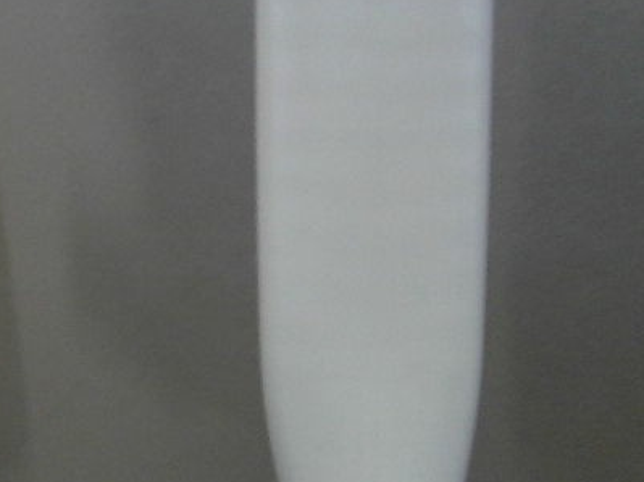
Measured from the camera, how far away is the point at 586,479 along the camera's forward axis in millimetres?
215

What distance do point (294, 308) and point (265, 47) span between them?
4.1 cm

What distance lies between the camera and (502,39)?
215 millimetres

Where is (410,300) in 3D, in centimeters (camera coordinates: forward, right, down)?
(11.7, 1.4, 0.9)

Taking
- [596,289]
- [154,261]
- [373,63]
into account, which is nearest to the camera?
[373,63]

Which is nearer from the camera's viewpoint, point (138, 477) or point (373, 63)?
point (373, 63)

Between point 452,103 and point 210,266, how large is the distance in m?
0.13

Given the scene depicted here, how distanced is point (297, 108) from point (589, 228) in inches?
5.01

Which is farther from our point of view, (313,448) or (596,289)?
(596,289)

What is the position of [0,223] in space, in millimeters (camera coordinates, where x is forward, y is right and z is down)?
(243, -106, -6)

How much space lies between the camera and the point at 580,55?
0.21 meters

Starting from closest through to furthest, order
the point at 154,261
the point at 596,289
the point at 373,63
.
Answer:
the point at 373,63, the point at 596,289, the point at 154,261

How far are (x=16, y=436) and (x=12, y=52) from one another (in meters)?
0.13

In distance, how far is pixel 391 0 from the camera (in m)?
0.11

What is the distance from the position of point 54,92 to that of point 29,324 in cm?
7.6

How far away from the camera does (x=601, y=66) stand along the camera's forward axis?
210mm

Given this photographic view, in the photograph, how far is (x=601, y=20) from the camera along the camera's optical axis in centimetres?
20.9

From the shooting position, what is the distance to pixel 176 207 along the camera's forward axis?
23.2 centimetres

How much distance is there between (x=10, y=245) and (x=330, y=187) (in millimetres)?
166

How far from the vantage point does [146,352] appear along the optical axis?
236mm

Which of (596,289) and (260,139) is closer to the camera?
(260,139)

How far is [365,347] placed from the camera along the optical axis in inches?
4.60

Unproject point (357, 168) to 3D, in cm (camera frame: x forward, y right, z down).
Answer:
(11.4, 0.5, -1.1)
